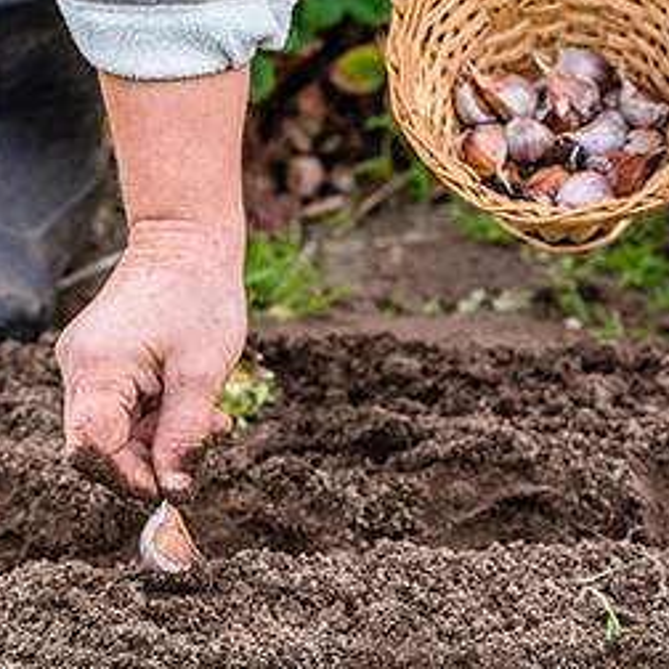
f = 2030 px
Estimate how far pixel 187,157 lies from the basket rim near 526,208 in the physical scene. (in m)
Roughly 0.222 meters

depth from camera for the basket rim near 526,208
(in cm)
Roughly 124.5 centimeters

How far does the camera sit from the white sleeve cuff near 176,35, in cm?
Roughly 112.3 centimeters

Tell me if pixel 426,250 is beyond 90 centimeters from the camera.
Yes

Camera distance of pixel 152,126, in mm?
Roughly 1142 millimeters

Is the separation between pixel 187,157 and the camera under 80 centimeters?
No

